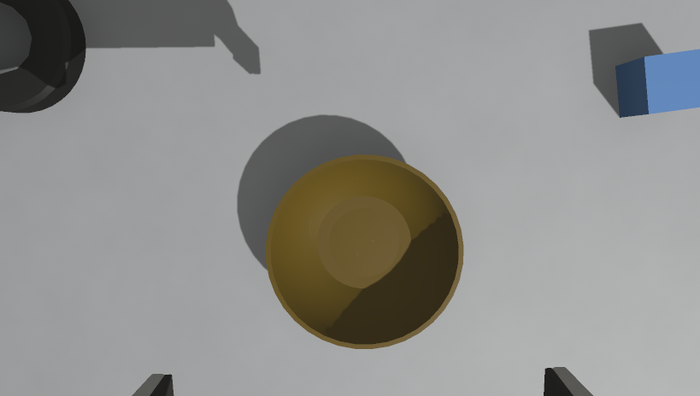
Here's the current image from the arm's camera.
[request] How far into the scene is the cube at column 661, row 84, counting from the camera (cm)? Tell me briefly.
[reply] The distance between the lens and the cube at column 661, row 84 is 29.5 centimetres.
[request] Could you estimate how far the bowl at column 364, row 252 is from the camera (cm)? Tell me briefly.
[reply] Along the camera's viewing axis, the bowl at column 364, row 252 is 33.9 centimetres out.
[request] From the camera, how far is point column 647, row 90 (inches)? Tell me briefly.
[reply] Point column 647, row 90 appears at a camera distance of 11.7 inches.
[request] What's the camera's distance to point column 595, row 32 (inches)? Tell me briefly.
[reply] In this image, the depth of point column 595, row 32 is roughly 12.8 inches.
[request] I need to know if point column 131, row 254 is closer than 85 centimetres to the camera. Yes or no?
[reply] Yes
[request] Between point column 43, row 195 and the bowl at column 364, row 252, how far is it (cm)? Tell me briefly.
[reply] distance from the bowl at column 364, row 252 to point column 43, row 195 is roughly 22.2 centimetres
